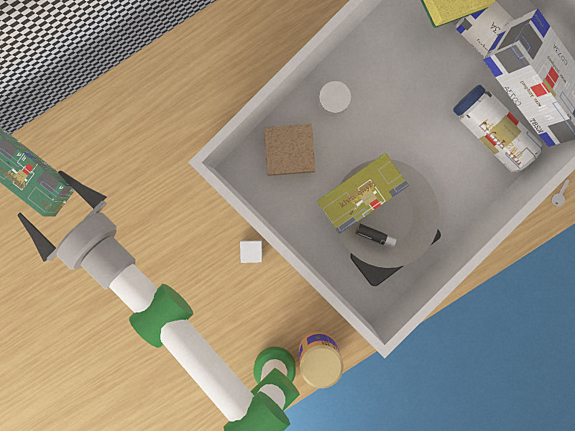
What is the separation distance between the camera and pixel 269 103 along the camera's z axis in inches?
41.65

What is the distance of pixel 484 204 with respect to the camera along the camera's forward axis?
3.779 ft

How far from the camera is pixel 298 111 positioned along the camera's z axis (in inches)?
45.28

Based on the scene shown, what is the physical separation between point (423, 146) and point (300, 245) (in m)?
0.266

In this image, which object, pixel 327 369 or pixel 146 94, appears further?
pixel 146 94

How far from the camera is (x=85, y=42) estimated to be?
122.3 centimetres

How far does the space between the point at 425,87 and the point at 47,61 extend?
0.655 metres

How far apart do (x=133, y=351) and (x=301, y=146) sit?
44.7 cm

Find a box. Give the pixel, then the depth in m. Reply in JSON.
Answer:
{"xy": [289, 149], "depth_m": 1.117}

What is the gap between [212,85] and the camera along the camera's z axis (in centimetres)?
115.3

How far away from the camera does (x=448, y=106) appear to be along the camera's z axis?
45.27 inches

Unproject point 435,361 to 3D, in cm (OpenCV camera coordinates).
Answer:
(41.5, 41.1, 192.5)

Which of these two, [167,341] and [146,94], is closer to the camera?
[167,341]

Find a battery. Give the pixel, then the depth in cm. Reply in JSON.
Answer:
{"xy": [376, 235], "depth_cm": 110.1}

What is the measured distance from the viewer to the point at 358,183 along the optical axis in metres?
1.009

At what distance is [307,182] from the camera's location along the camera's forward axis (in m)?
1.152

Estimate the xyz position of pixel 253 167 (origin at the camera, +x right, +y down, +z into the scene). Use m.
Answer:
(-0.057, -0.080, 1.151)

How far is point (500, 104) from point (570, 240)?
971mm
